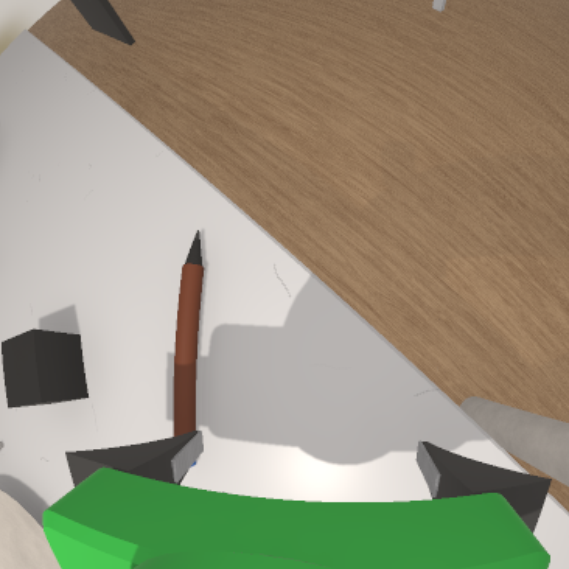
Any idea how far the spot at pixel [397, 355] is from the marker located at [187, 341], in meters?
Best guess: 0.106 m.
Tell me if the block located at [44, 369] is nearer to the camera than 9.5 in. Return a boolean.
true
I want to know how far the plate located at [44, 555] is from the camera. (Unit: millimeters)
It's about 163 mm away.
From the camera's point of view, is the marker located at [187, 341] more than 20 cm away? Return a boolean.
false
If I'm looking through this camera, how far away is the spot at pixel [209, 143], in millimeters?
About 1093 mm from the camera.
